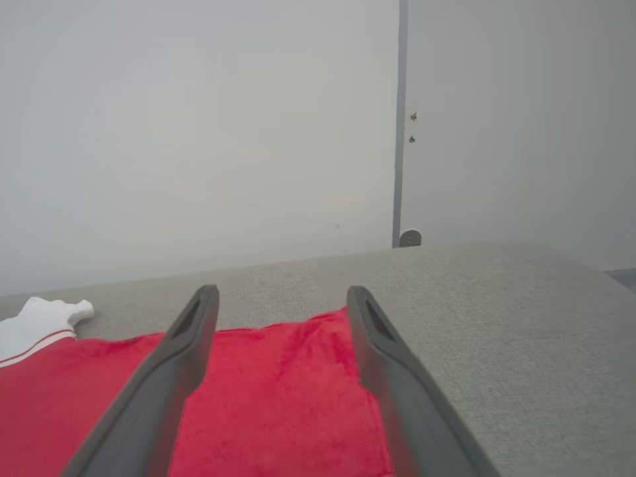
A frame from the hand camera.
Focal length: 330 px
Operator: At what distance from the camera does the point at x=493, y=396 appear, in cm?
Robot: 22.1 centimeters.
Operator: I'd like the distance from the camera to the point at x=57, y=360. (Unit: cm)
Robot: 25.9 centimeters.
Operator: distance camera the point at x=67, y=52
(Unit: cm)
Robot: 44.2 centimeters.
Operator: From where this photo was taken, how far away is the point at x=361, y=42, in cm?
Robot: 49.2 centimeters.
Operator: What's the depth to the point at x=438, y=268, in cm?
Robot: 37.3 centimeters.
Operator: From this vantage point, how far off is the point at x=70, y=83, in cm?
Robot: 46.0 centimeters.
